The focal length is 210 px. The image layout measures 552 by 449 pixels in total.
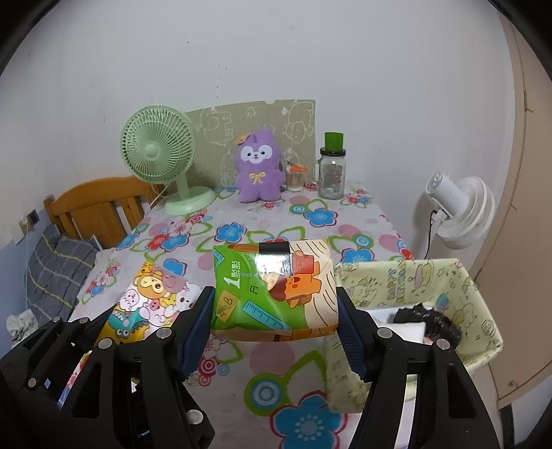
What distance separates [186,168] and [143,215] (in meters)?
0.437

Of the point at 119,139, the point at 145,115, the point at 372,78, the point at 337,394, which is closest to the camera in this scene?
the point at 337,394

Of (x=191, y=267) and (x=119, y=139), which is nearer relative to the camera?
(x=191, y=267)

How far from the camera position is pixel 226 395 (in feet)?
0.651

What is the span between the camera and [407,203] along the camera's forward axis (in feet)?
2.396

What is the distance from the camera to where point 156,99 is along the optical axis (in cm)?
52.9

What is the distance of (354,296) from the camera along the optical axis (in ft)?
0.832

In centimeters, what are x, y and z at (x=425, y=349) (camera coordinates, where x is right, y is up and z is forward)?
(6.3, -4.7, 6.3)

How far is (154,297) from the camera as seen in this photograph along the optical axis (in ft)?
0.362

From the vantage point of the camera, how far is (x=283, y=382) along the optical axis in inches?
8.34

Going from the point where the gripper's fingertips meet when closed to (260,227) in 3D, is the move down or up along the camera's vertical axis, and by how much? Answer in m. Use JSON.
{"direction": "up", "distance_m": 0.059}

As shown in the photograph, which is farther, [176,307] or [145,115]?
[145,115]

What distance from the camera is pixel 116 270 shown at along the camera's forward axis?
385 mm

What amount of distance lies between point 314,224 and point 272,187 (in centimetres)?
17.4

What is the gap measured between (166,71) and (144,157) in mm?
354

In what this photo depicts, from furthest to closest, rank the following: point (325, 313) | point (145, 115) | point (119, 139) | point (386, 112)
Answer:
point (119, 139), point (386, 112), point (145, 115), point (325, 313)

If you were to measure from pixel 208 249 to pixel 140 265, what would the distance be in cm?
16.4

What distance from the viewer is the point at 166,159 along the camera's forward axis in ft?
1.468

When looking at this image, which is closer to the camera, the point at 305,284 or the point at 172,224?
the point at 305,284

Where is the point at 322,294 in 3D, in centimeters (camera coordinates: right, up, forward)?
(2.4, -2.9, 10.3)

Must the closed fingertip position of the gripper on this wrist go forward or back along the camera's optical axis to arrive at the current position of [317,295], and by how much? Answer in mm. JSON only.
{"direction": "back", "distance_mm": 26}

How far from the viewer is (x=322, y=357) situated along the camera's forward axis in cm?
23.6

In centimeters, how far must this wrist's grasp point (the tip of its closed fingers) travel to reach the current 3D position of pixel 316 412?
17.4

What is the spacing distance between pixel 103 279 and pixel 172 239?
0.669ft

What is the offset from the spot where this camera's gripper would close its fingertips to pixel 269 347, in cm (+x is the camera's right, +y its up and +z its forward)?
(-0.7, -10.9, 12.5)

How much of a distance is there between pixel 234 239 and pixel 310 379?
32.3 centimetres

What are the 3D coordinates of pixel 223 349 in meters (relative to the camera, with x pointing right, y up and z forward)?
(-0.069, -0.151, 0.253)
